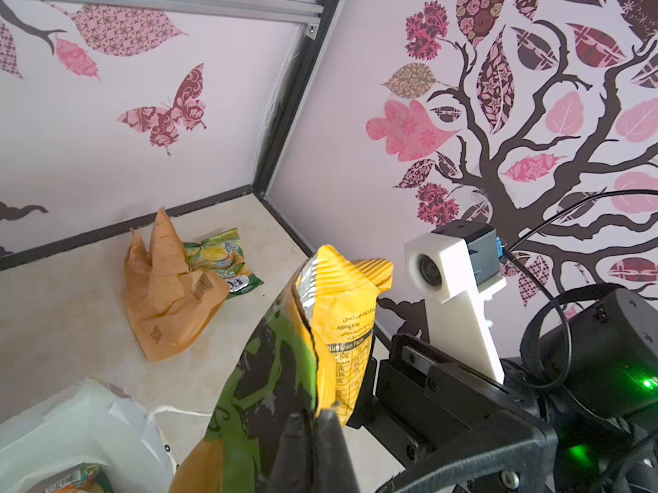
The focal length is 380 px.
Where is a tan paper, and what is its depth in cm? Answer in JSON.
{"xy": [172, 298], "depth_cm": 62.1}
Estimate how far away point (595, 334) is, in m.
0.220
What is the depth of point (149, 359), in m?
0.591
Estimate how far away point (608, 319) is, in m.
0.217
